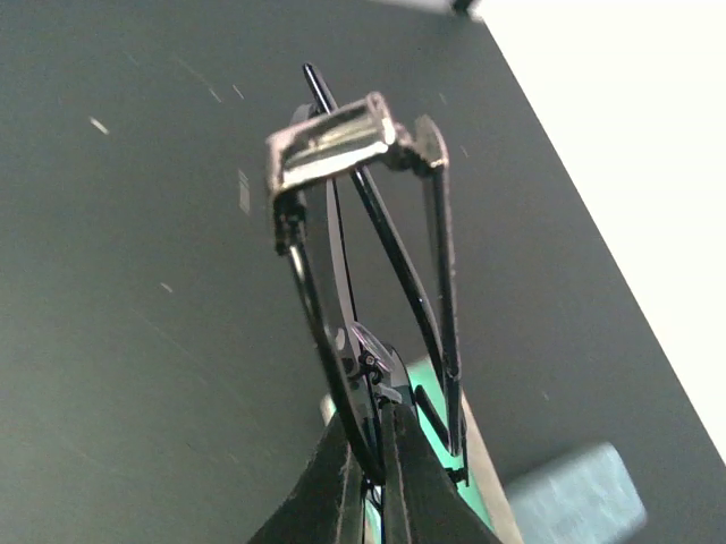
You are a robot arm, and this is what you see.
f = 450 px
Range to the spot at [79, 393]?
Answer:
It's 292 mm away.
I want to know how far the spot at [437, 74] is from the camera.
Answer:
Roughly 621 mm.
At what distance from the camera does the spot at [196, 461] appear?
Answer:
About 302 mm.
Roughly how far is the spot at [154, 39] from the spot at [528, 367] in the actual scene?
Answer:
Straight line: 507 mm.
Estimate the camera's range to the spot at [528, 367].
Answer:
It's about 457 mm away.
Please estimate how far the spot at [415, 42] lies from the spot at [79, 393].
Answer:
Around 599 mm, point to point.
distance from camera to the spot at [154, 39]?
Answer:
About 443 mm.
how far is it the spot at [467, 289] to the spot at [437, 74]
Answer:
Estimated: 334 mm.
